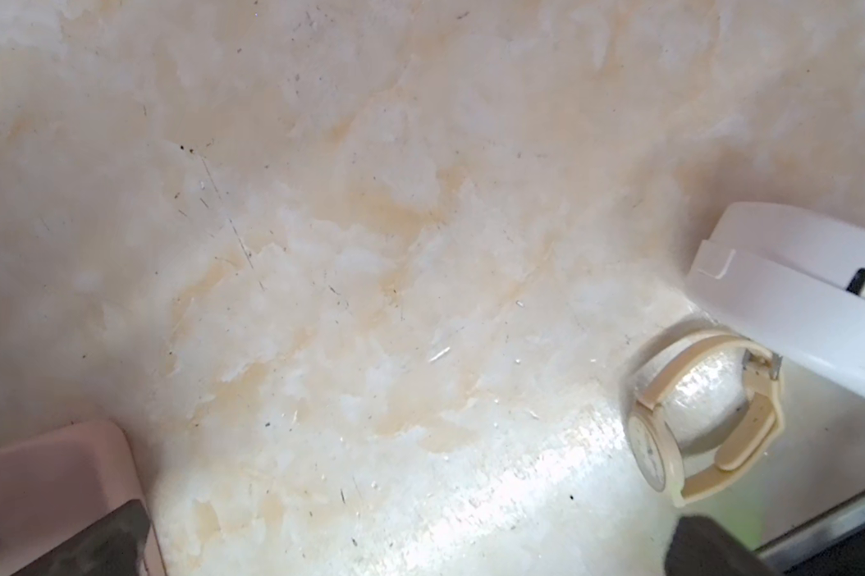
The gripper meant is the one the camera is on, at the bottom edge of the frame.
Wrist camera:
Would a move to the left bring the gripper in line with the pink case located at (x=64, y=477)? yes
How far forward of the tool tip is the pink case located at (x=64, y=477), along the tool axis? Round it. Still 5 in.
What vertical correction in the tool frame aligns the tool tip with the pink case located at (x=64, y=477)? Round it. Shift 5 in down.
